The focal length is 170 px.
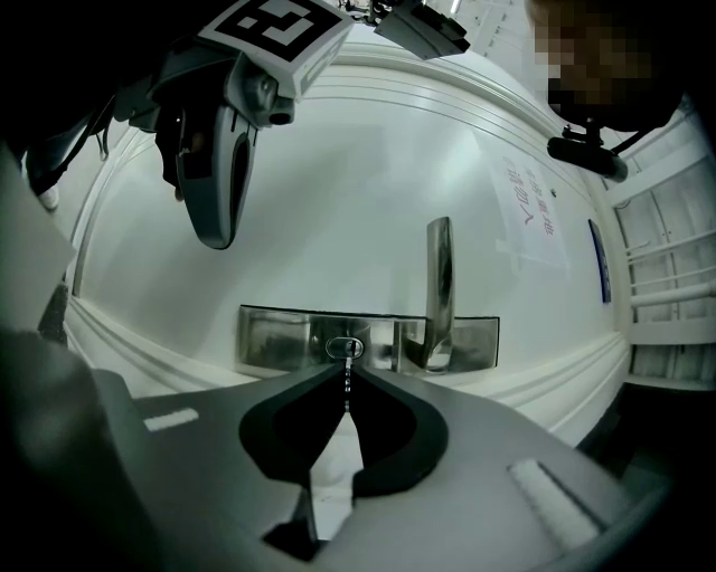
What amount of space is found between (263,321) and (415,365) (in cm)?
17.4

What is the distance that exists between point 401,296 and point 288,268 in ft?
0.452

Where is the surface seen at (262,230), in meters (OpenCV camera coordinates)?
(-0.122, -0.067, 0.197)

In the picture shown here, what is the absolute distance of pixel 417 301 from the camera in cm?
19.4

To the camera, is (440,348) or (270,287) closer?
(440,348)

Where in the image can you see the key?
(348, 377)

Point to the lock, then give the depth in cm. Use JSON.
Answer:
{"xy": [346, 349], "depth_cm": 17.0}

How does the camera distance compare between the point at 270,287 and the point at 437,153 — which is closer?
the point at 270,287

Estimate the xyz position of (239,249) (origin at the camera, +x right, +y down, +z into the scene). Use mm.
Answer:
(-151, -43, 192)

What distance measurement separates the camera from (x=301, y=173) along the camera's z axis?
8.34 inches

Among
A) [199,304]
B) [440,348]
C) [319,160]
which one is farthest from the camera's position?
[319,160]

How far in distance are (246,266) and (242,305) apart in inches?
1.93

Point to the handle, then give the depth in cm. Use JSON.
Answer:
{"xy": [439, 291], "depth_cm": 13.1}

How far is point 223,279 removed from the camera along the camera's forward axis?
18.5 centimetres

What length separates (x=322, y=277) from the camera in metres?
0.193

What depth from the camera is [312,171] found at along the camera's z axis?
0.213m

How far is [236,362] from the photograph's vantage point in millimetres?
169

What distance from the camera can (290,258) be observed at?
194mm

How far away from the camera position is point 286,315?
17.7cm

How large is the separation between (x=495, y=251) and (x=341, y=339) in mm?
250
